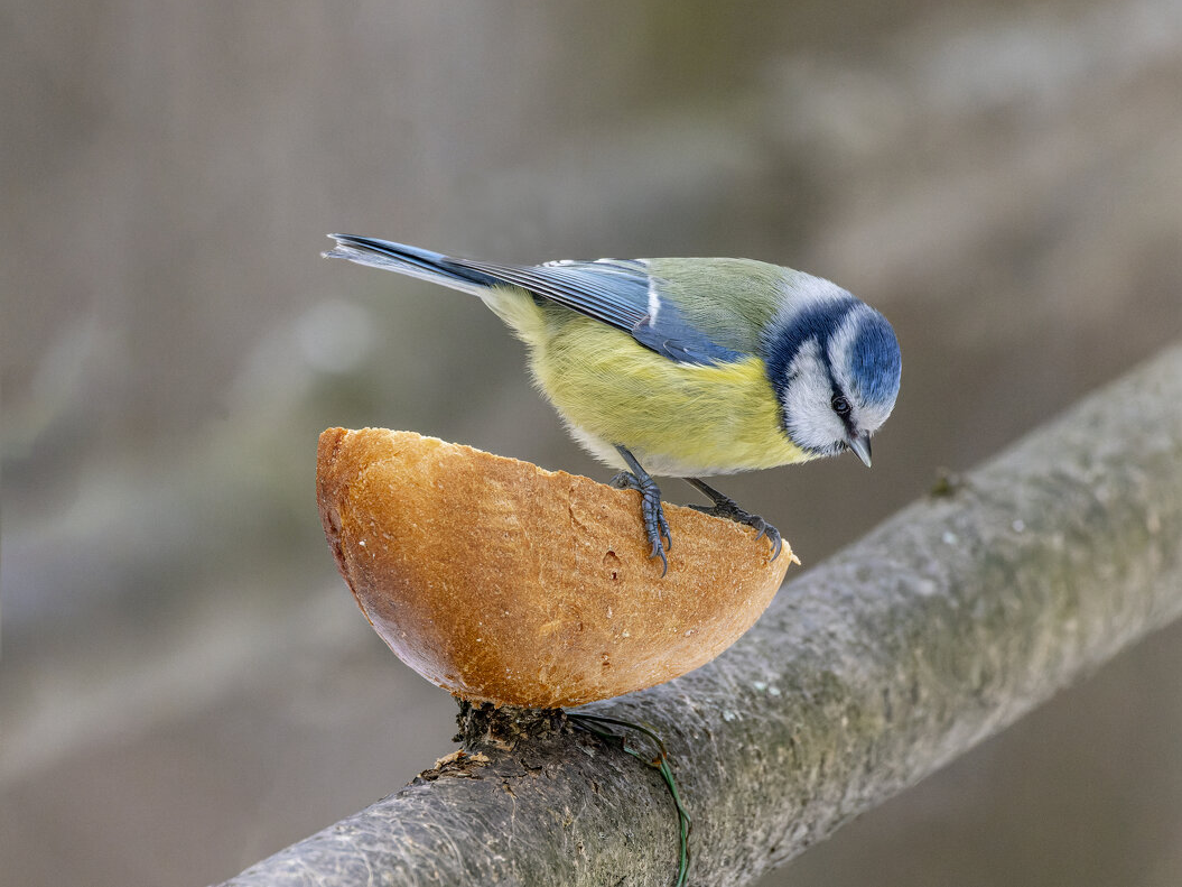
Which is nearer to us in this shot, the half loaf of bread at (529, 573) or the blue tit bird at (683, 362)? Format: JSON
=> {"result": "half loaf of bread"}
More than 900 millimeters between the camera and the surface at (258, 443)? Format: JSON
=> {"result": false}
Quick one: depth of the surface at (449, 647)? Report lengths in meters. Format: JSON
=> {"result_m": 0.281}
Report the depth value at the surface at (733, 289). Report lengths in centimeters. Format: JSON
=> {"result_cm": 34.2}
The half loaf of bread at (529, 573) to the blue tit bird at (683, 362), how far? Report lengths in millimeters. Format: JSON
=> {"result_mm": 71}
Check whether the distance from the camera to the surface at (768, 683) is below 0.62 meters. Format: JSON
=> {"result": true}
